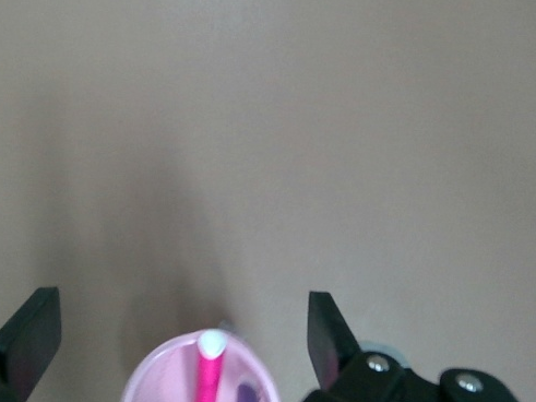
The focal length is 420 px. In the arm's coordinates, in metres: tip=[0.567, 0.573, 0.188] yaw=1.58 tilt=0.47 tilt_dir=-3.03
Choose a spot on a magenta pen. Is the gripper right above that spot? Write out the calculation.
Magenta pen: pixel (210, 373)
Going straight down, the gripper lands at: (214, 299)
Offset right in the image ≈ 0.002 m
Offset up in the image ≈ -0.041 m
Image right, in the arm's axes = (cos(yaw), sin(yaw)) = (cos(1.58), sin(1.58)) = (-0.009, 1.000)
Image up, in the arm's axes = (-sin(yaw), cos(yaw)) = (-1.000, -0.009)
Move = offset right × image right + offset up × image up = 0.002 × (-0.009, 1.000) + (-0.041) × (-1.000, -0.009) = (0.041, 0.002) m
Target = tip + move = (0.567, 0.573) + (0.041, 0.002) = (0.608, 0.575) m
Length of the move = √(0.041² + 0.002²) = 0.041 m
Lined up (within 0.02 m)? 0.041 ≥ 0.02, so no
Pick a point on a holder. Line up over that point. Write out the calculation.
Holder: pixel (151, 380)
Going straight down, the gripper lands at: (214, 299)
Offset right in the image ≈ -0.034 m
Offset up in the image ≈ -0.045 m
Image right, in the arm's axes = (cos(yaw), sin(yaw)) = (cos(1.58), sin(1.58)) = (-0.009, 1.000)
Image up, in the arm's axes = (-sin(yaw), cos(yaw)) = (-1.000, -0.009)
Move = offset right × image right + offset up × image up = -0.034 × (-0.009, 1.000) + (-0.045) × (-1.000, -0.009) = (0.045, -0.034) m
Target = tip + move = (0.567, 0.573) + (0.045, -0.034) = (0.612, 0.539) m
Length of the move = √(0.045² + (-0.034)²) = 0.056 m
Already lined up (within 0.02 m)? 0.056 ≥ 0.02, so no
